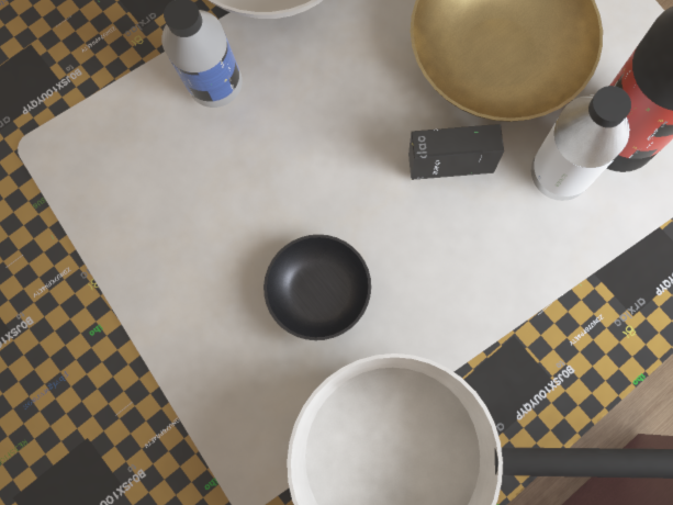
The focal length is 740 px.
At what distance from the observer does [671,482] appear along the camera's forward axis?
104.3 cm

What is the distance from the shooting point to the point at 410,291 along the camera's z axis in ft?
2.31

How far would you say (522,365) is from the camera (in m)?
0.69

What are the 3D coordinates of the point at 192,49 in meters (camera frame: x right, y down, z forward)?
(-0.126, -0.178, 0.656)

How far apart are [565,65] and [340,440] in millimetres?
430

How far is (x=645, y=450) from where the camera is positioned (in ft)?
1.83

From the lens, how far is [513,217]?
715 mm

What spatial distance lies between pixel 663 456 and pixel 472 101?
1.221 feet

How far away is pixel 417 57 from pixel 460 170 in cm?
11.6

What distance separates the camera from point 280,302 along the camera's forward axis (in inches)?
27.43

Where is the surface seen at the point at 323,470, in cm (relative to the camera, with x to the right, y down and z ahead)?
(-1.2, 19.7, 67.0)

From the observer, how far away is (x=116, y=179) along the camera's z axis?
29.36 inches

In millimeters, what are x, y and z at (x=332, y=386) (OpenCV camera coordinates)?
(-4, 117, 646)

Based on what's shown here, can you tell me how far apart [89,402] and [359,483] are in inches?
10.30

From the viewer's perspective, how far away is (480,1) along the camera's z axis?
2.483 ft

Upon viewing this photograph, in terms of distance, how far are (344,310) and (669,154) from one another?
1.184ft

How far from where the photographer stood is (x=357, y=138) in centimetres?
74.1
